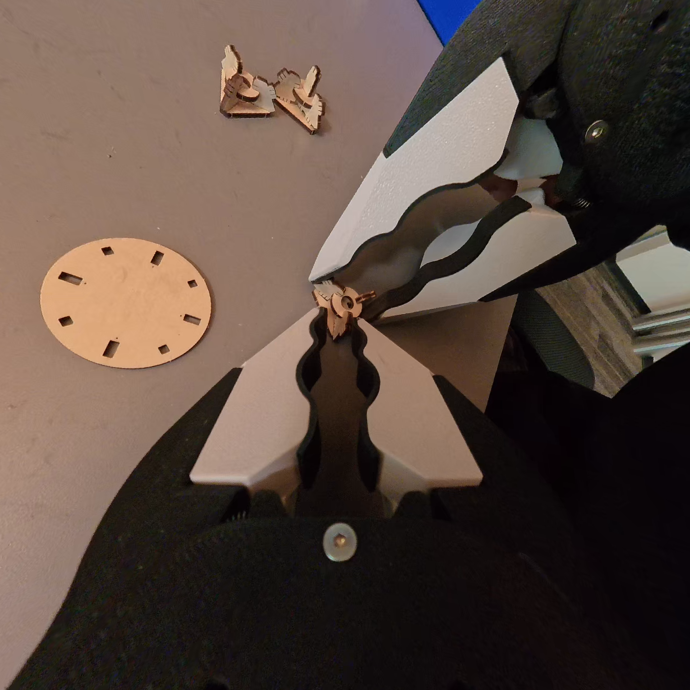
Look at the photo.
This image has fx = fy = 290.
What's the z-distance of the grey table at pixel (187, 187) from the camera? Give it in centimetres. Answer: 13.6 cm
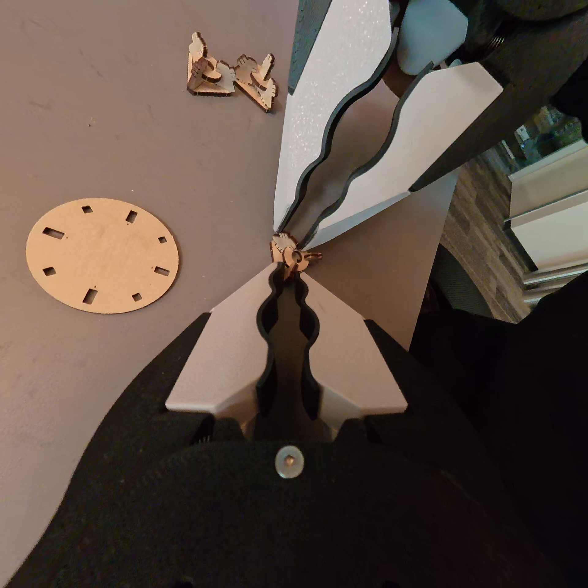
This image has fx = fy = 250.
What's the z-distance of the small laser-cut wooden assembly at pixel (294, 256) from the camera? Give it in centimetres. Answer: 15.0 cm
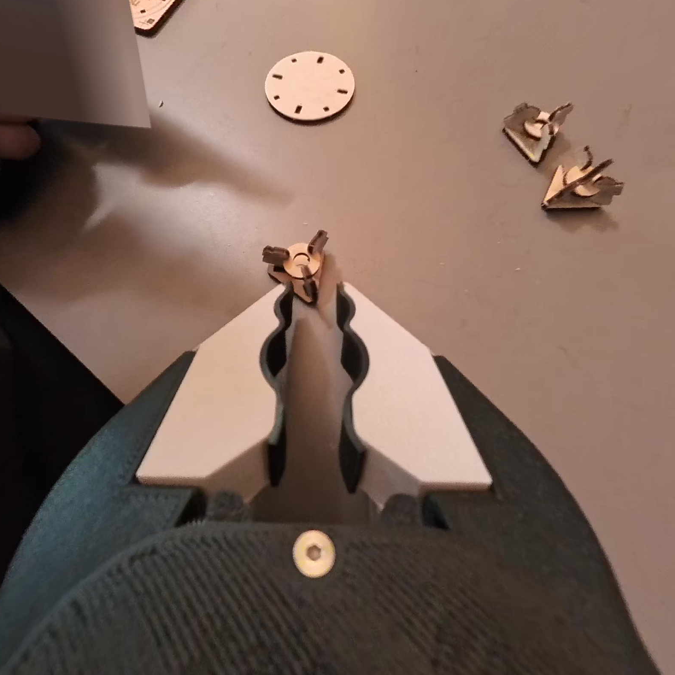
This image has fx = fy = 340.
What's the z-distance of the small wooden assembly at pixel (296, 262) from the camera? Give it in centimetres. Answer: 16.0 cm
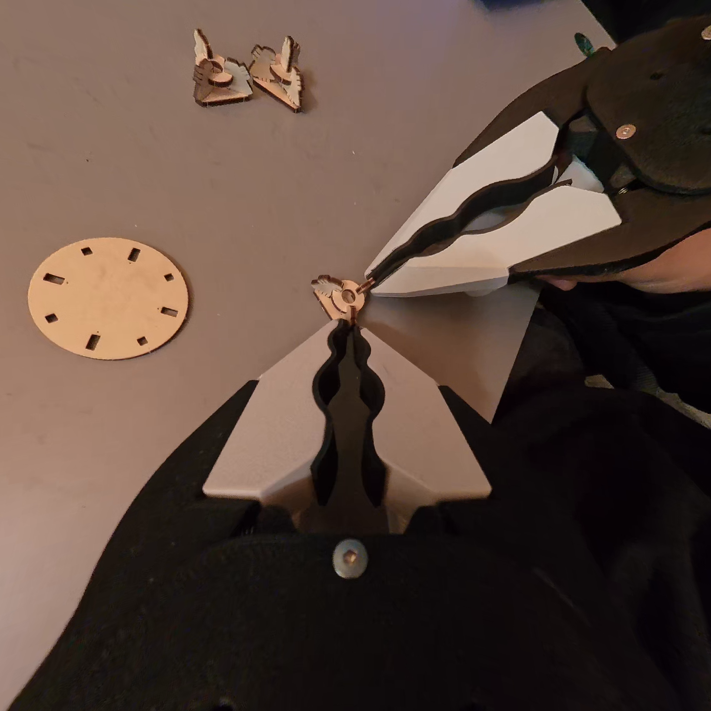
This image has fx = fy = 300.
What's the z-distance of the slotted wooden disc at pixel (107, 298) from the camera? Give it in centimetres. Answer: 12.3 cm
